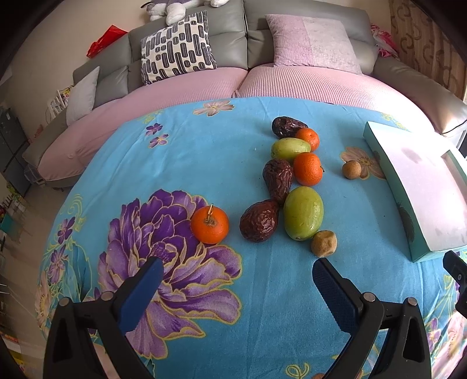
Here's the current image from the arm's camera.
**Question:** Find the true width of the dark brown wrinkled avocado-shaped fruit at [260, 220]. [inches]
**Answer:** 1.3

**Question:** Looking at the picture, what's the actual width of the orange at [210, 221]? [inches]
**Answer:** 1.4

**Question:** Estimate depth: the dark brown wrinkled avocado-shaped fruit at [260, 220]. [inches]
**Answer:** 6.0

**Question:** Tell me how far it is between the dark brown wrinkled avocado-shaped fruit at [260, 220] and the small brown round fruit at [325, 240]. [inches]
**Answer:** 2.4

